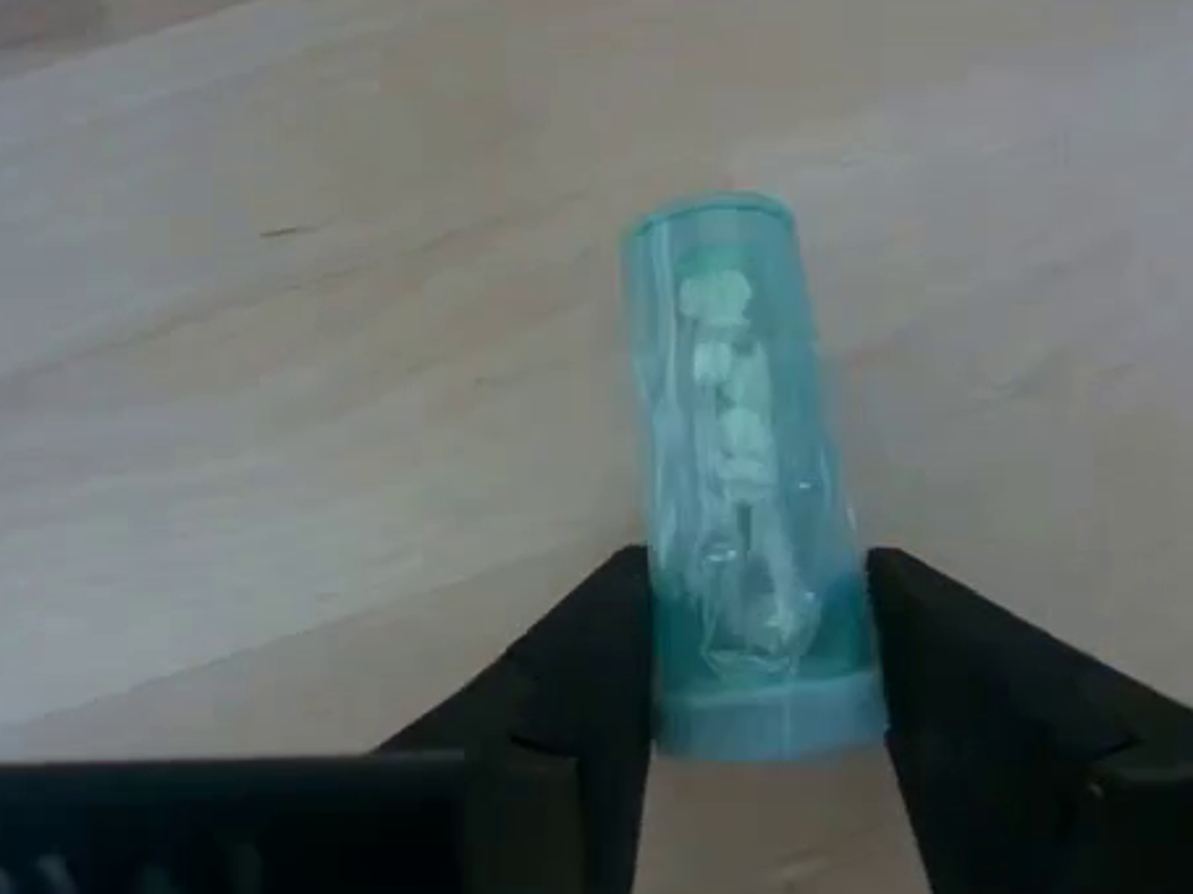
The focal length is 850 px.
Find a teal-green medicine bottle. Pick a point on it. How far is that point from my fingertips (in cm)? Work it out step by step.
Where the fingertips would meet: pixel (760, 591), depth ≈ 11.0 cm
Teal-green medicine bottle: pixel (769, 696), depth ≈ 8.9 cm
Forward = object depth - fingertip depth = 8.9 - 11.0 = -2.1 cm
Right of the fingertips ≈ -0.1 cm
Down from the fingertips ≈ 0.7 cm
Distance = √(forward² + right² + down²) = √((-2.1)² + (-0.1)² + 0.7²) = 2.2 cm
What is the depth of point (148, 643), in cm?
11.3
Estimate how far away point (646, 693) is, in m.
0.090
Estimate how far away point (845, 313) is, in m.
0.116
